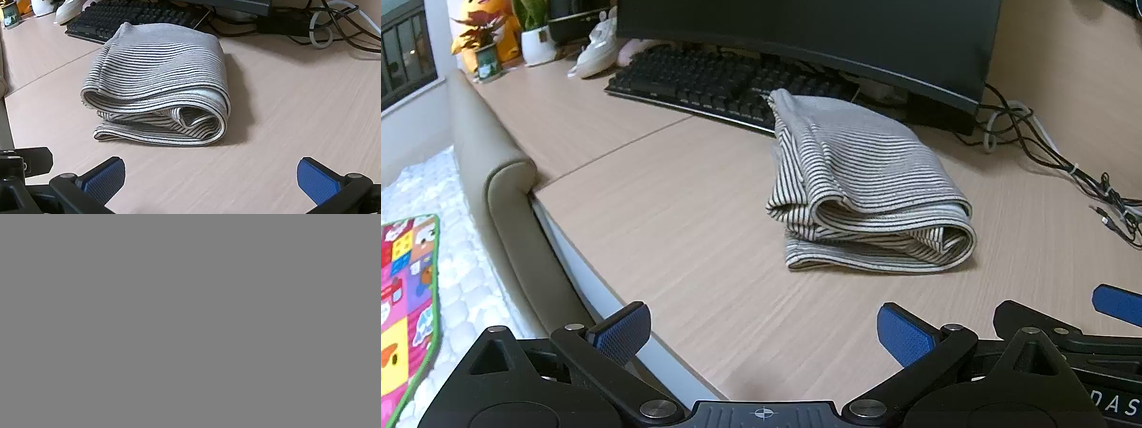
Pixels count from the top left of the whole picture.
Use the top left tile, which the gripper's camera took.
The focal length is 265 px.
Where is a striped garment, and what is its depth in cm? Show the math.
Pixel: (161, 83)
Opposite edges: (86, 78), (228, 89)
Size in the image = sqrt((228 - 86)^2 + (89 - 78)^2) = 142 px
Real size: about 14.5 cm
Distance from the camera = focal length * real size / size in the image = 265 * 14.5 / 142 = 27.1 cm
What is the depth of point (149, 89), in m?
0.260
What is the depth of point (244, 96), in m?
0.338
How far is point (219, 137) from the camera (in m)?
0.261
